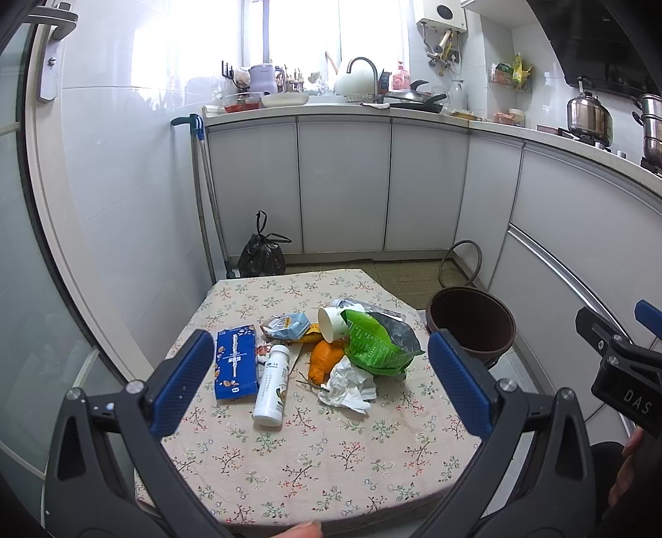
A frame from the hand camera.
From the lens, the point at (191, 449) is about 30.6 cm away.
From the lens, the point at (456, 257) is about 122.3 cm away.
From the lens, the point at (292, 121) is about 92.3 cm away.
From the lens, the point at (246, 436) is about 34.6 cm away.
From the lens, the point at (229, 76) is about 106.3 cm away.
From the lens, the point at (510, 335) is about 47.8 cm away.
